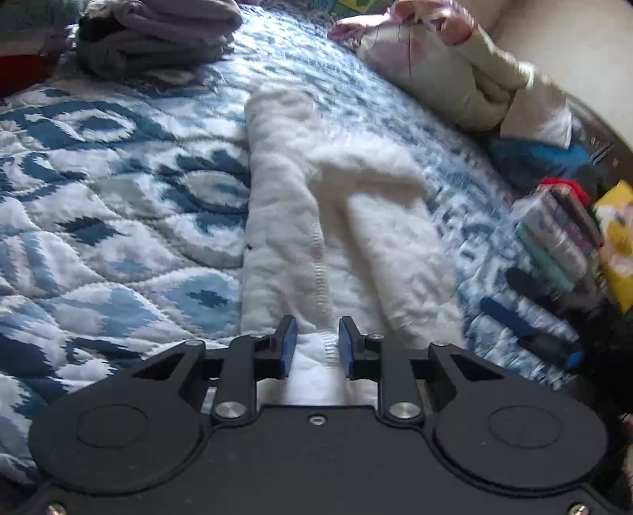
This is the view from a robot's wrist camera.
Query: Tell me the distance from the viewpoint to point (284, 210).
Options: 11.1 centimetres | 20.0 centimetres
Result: 20.0 centimetres
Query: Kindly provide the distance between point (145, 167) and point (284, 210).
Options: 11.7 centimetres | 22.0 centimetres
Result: 11.7 centimetres
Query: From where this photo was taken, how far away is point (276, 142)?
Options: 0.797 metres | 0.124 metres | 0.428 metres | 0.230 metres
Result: 0.230 metres
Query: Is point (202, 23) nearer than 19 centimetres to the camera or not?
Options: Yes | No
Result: No
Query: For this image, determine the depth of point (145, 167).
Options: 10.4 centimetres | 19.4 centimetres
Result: 19.4 centimetres
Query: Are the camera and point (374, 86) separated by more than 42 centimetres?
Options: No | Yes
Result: Yes
